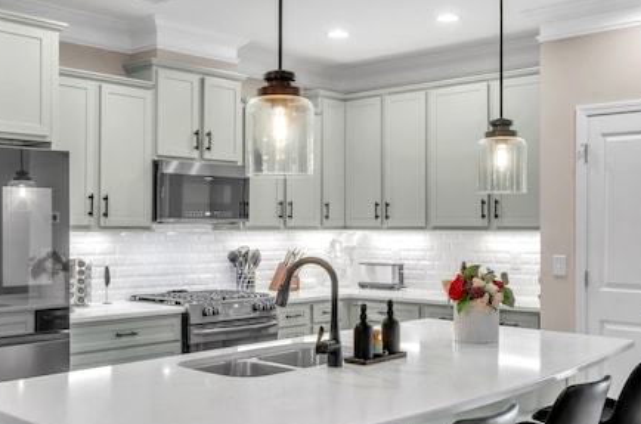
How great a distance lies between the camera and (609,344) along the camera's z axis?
3.50 meters

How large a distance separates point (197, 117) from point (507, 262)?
2502 mm

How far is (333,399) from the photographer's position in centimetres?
234

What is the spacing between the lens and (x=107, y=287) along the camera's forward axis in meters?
5.05

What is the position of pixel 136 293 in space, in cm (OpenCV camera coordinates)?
(-126, 56, 535)

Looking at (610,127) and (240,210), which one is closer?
(610,127)

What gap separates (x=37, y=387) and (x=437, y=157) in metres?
3.88

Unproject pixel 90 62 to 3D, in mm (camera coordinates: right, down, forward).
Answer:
(-1480, -960, 5077)

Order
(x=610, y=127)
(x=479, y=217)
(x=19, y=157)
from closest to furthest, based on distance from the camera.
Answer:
(x=19, y=157) < (x=610, y=127) < (x=479, y=217)

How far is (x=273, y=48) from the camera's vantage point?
5944mm

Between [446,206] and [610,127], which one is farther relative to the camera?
[446,206]

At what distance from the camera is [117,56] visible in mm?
5242

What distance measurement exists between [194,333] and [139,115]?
143cm

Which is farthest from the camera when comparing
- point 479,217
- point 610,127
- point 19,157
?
point 479,217

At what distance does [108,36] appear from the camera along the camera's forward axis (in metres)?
5.15

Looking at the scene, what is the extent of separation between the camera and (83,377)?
2.64 m

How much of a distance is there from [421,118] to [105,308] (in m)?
2.69

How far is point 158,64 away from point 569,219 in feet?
9.09

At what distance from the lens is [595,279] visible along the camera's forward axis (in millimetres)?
4737

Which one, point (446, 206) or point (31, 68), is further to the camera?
point (446, 206)

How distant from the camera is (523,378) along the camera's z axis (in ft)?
8.88

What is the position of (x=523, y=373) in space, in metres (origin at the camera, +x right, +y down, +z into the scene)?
(0.73, 0.58, 2.81)

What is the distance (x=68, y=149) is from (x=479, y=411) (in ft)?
9.50
